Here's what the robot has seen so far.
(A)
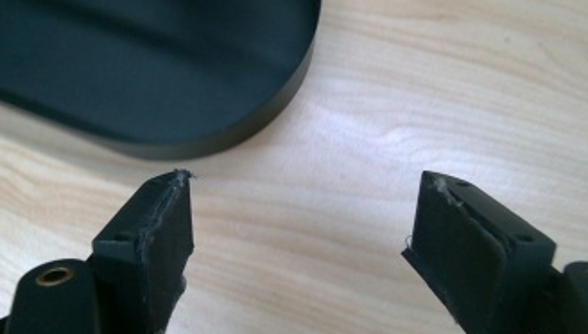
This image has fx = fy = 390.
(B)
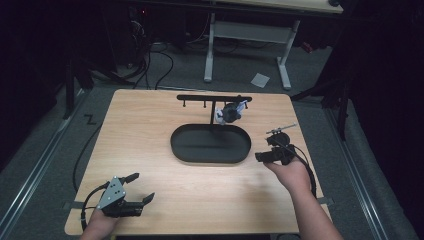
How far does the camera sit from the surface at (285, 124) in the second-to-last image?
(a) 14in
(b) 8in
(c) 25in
(b) 8in
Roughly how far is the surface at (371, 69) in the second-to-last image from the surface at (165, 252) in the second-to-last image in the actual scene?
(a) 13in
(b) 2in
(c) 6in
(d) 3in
(c) 6in
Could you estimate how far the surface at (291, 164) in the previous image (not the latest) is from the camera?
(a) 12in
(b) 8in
(b) 8in
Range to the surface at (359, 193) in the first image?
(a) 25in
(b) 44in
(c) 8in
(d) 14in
(c) 8in
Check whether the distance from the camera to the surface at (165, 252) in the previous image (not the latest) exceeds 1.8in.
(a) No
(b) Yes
(b) Yes
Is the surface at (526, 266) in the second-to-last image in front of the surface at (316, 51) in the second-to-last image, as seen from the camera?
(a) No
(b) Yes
(b) Yes
